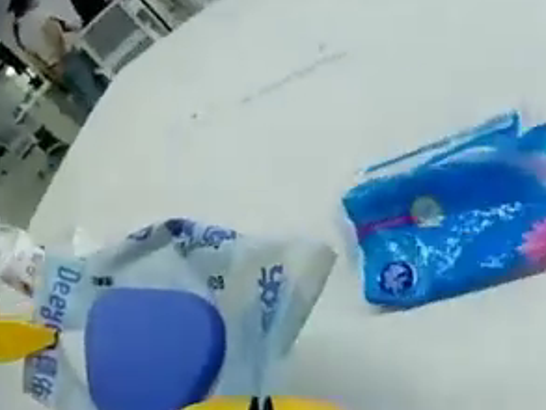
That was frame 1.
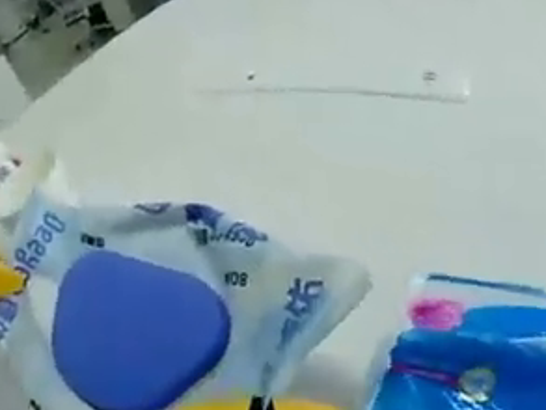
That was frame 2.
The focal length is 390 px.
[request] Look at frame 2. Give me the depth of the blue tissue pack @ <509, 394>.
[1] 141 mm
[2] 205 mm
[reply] [1]
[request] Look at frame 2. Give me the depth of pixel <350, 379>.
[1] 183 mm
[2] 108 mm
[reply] [1]
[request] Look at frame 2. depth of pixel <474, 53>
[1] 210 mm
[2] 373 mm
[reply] [2]
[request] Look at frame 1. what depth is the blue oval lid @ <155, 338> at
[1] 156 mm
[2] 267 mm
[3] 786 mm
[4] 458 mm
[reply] [1]
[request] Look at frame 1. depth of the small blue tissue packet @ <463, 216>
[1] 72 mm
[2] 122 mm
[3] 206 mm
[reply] [3]
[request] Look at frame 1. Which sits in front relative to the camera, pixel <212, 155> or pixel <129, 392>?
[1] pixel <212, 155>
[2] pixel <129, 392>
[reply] [2]
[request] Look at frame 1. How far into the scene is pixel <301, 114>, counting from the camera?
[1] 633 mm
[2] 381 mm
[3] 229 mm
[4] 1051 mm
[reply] [2]
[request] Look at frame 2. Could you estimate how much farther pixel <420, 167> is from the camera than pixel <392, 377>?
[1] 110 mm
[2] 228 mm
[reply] [1]
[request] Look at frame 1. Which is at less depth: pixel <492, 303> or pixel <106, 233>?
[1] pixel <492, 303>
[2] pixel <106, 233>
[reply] [1]
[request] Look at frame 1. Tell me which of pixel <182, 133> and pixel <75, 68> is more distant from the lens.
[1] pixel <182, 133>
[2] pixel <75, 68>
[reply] [2]
